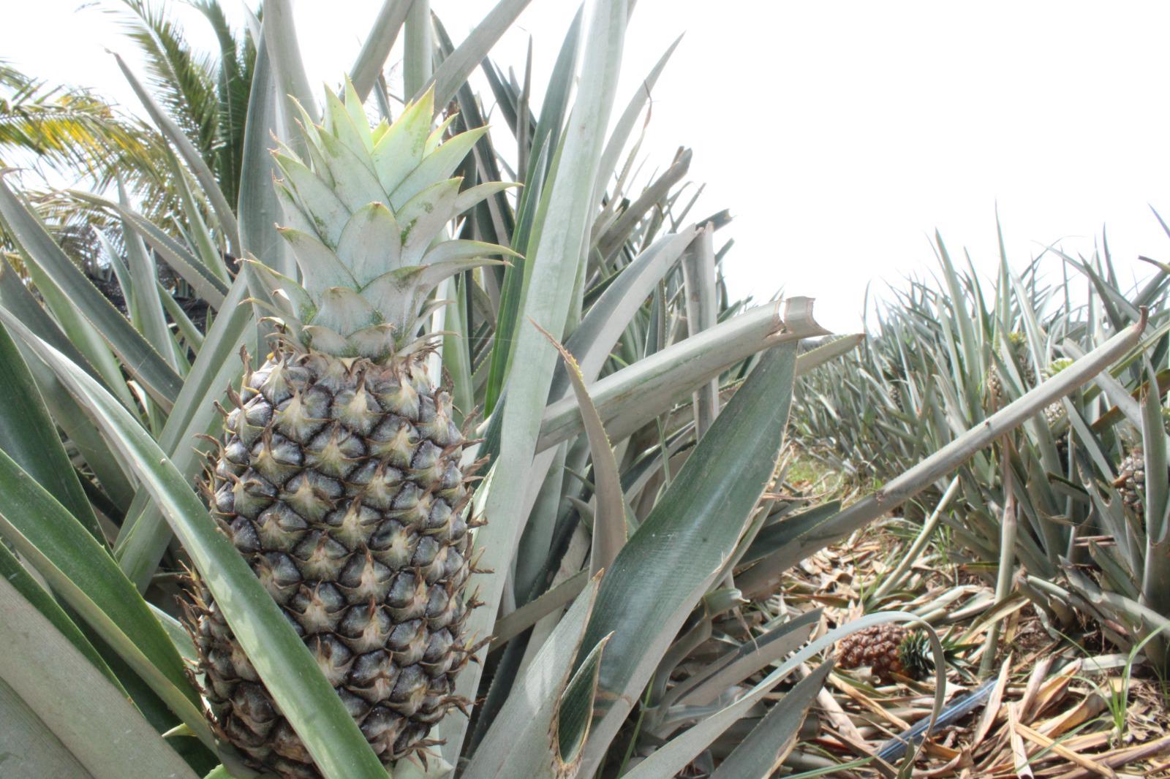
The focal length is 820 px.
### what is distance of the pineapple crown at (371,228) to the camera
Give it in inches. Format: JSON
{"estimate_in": 16.2}

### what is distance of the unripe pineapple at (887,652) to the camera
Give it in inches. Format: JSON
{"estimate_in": 36.3}

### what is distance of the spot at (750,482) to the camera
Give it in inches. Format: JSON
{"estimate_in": 20.1}

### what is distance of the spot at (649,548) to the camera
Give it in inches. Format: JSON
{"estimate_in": 19.9}

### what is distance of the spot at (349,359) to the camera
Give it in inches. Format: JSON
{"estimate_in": 16.0}

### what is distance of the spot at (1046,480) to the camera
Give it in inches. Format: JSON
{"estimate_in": 36.6}

